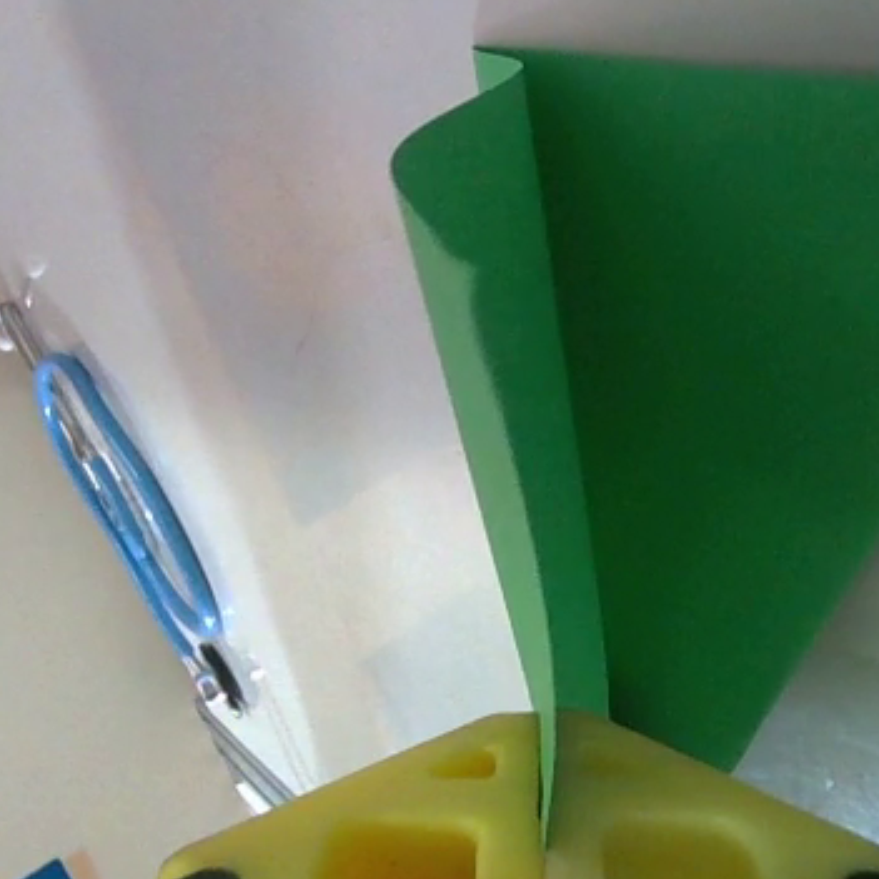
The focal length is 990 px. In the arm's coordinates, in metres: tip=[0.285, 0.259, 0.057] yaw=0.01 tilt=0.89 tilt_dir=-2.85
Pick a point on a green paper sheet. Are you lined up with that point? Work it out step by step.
Green paper sheet: at (724, 291)
Where the gripper would land, going straight down: (818, 552)
Error right in the picture ≈ -0.019 m
Error up in the picture ≈ 0.027 m
Picture right, in the arm's axes = (cos(yaw), sin(yaw)) = (cos(0.01), sin(0.01)) = (1.000, 0.010)
Picture up, in the arm's axes = (-sin(yaw), cos(yaw)) = (-0.010, 1.000)
Move = error right · picture right + error up · picture up = -0.019 · (1.000, 0.010) + 0.027 · (-0.010, 1.000) = (-0.019, 0.027) m
Target = tip + move = (0.285, 0.259) + (-0.019, 0.027) = (0.266, 0.286) m
Length of the move = √((-0.019)² + 0.027²) = 0.033 m
Lined up (within 0.02 m)? 0.033 ≥ 0.02, so no
